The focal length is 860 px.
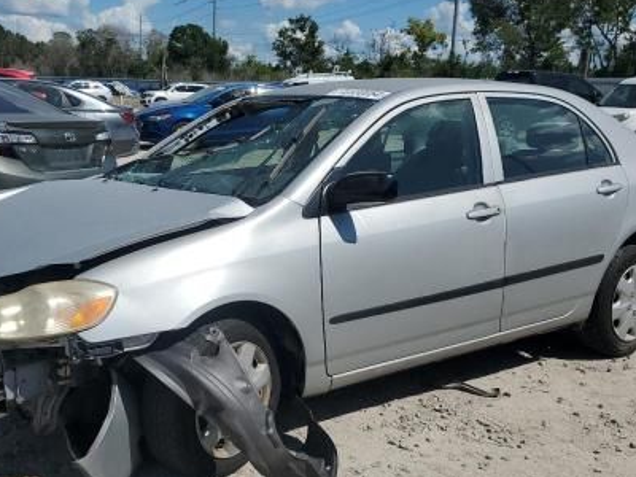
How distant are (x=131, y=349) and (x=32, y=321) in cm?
37

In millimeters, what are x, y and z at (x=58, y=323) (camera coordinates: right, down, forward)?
(-938, 307, 3055)

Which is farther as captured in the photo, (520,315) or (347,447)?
(520,315)

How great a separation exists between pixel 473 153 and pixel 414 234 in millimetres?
715

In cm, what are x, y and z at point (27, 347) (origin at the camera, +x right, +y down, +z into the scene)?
(-104, 39, 304)

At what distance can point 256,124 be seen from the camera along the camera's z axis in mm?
4577

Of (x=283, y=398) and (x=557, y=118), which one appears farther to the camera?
(x=557, y=118)

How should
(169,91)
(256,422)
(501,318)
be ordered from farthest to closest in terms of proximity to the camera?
1. (169,91)
2. (501,318)
3. (256,422)

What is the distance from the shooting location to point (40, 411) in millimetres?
3133

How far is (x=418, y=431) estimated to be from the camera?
165 inches

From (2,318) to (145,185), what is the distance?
1434 millimetres

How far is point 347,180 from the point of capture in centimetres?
376

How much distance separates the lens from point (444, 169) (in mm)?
4400

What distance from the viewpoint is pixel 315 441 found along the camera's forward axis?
360 centimetres

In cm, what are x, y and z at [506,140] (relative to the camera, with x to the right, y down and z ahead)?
(100, -52, 469)

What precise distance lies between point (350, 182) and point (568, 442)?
165 centimetres

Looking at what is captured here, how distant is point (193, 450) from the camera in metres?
3.40

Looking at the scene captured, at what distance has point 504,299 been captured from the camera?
14.9 ft

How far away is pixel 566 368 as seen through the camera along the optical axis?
205 inches

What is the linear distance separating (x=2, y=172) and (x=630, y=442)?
16.6ft

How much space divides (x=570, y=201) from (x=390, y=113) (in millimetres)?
1239

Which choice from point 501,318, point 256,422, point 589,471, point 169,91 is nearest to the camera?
point 256,422

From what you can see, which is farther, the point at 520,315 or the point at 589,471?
the point at 520,315
